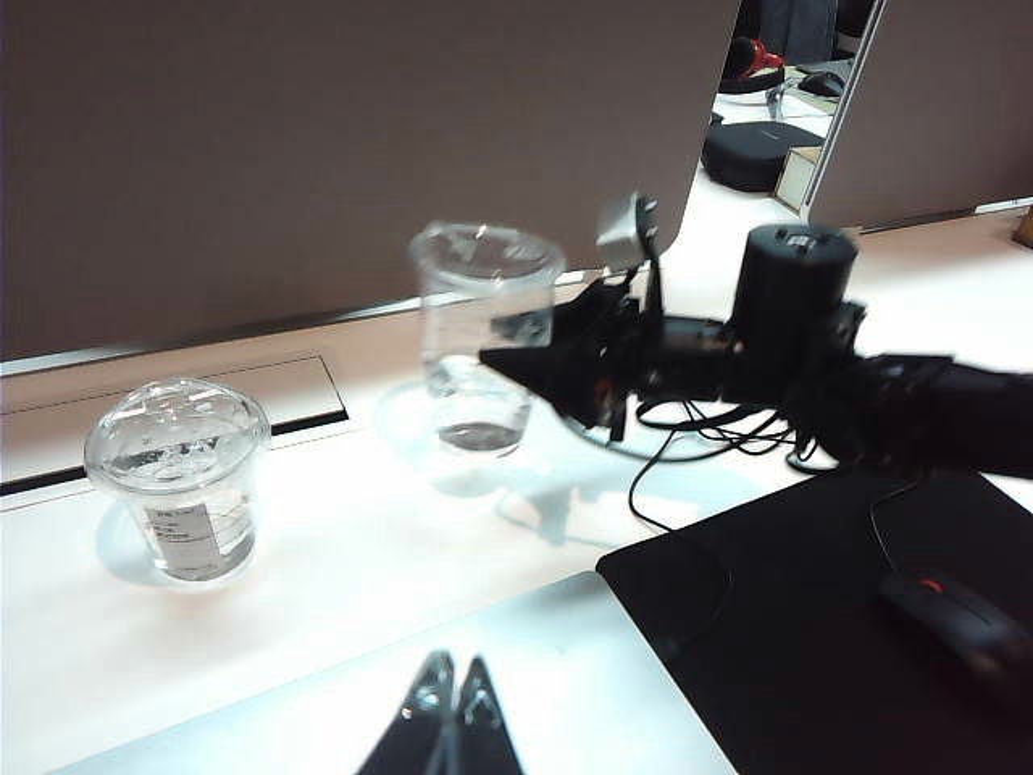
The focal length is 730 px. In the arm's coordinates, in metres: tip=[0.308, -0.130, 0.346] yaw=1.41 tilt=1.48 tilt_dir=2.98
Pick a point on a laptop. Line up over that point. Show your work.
Laptop: pixel (549, 680)
Spot straight below the gripper: below the picture
Offset right in the picture ≈ 0.037 m
Offset up in the picture ≈ 0.197 m
Picture right, in the arm's axes = (cos(yaw), sin(yaw)) = (cos(1.41), sin(1.41)) = (0.160, 0.987)
Picture up, in the arm's axes = (-sin(yaw), cos(yaw)) = (-0.987, 0.160)
Move = offset right × picture right + offset up × picture up = 0.037 × (0.160, 0.987) + 0.197 × (-0.987, 0.160) = (-0.189, 0.068) m
New position = tip + move = (0.308, -0.130) + (-0.189, 0.068) = (0.119, -0.062) m
Length of the move = √((-0.189)² + 0.068²) = 0.201 m
Lined up already (within 0.02 m)? 0.201 ≥ 0.02, so no
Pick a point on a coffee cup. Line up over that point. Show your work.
Coffee cup: pixel (481, 339)
Spot straight below the gripper: below the picture
Offset right in the picture ≈ -0.016 m
Offset up in the picture ≈ 0.335 m
Picture right, in the arm's axes = (cos(yaw), sin(yaw)) = (cos(1.41), sin(1.41)) = (0.160, 0.987)
Picture up, in the arm's axes = (-sin(yaw), cos(yaw)) = (-0.987, 0.160)
Move = offset right × picture right + offset up × picture up = -0.016 × (0.160, 0.987) + 0.335 × (-0.987, 0.160) = (-0.333, 0.038) m
New position = tip + move = (0.308, -0.130) + (-0.333, 0.038) = (-0.025, -0.092) m
Length of the move = √((-0.333)² + 0.038²) = 0.335 m
Lined up already (within 0.02 m)? 0.335 ≥ 0.02, so no
